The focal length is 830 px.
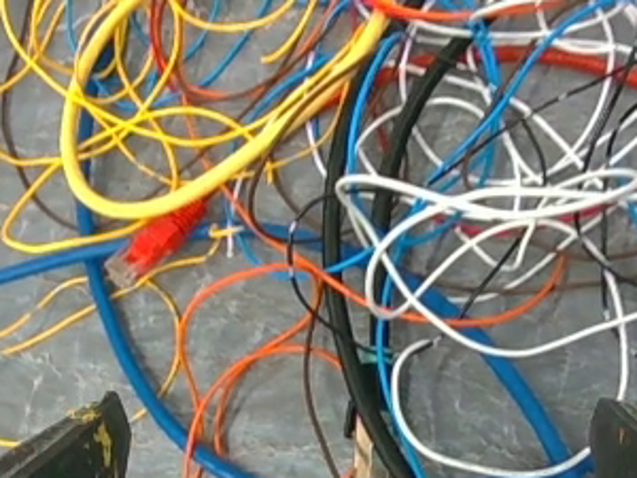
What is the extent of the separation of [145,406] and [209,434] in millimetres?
29

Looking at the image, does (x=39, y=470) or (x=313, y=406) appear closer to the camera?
(x=39, y=470)

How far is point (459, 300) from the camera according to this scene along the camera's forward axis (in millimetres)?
274

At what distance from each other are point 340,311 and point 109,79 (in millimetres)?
176

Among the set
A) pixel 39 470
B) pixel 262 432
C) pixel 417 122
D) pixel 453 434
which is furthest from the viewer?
pixel 417 122

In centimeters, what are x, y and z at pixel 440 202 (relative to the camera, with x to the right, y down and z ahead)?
(4.0, -1.2, 27.2)

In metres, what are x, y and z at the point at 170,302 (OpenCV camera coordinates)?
(-0.056, 0.025, 0.320)

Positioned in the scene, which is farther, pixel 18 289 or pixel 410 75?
pixel 18 289

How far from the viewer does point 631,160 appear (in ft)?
0.898

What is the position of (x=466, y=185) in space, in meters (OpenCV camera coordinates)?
(0.052, -0.018, 0.290)

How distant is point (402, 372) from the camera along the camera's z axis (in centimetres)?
27.5

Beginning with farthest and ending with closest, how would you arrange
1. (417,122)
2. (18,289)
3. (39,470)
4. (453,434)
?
(18,289), (417,122), (453,434), (39,470)

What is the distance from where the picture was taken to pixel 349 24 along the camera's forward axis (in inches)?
13.44

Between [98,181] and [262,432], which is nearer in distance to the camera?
[262,432]

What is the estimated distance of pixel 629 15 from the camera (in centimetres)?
29.7

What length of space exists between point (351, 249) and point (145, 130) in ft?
0.357

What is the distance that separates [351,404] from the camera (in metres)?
0.267

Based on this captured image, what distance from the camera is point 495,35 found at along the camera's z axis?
0.299 m

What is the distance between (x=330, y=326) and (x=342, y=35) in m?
0.133

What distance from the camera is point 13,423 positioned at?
12.77 inches

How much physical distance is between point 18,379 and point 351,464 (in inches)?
5.76

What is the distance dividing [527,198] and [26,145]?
0.230m

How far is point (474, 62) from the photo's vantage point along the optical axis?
0.310 metres
